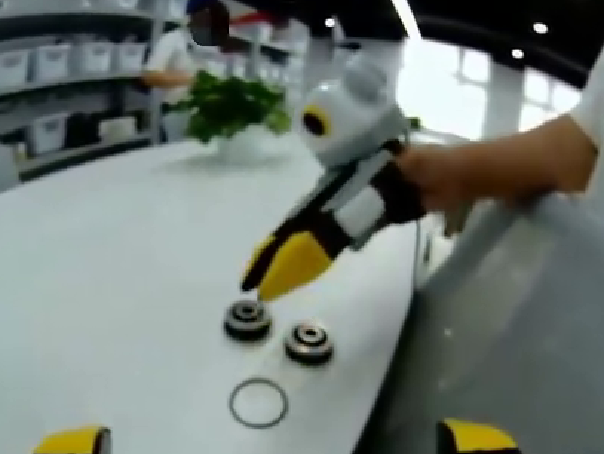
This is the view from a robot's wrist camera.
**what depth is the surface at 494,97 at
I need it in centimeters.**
397.7 cm

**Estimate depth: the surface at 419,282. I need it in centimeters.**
39.9 cm

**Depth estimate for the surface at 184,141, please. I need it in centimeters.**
148.6 cm

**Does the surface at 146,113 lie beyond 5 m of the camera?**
nope

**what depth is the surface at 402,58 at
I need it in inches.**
177.0 in

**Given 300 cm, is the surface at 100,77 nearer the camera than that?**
yep

